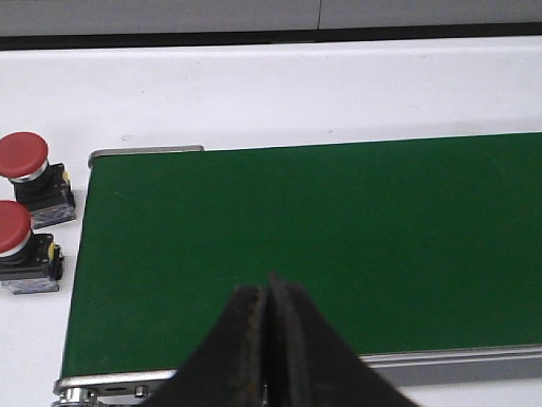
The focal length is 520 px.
<question>Does the spot at [436, 312] fall at a range of less than 10cm from the camera?</question>
<answer>No.</answer>
<question>Find the depth of the spot at [362, 137]. Answer in cm. Tell me briefly.</question>
<answer>Somewhere near 45.6cm.</answer>
<question>Quick one: depth of the spot at [330, 405] (cm)? Tell me briefly.</question>
<answer>Approximately 6.6cm.</answer>
<question>What distance separates the spot at [442, 340] from the camera (cm)? Tell me briefly.</question>
<answer>Estimated at 28.9cm.</answer>
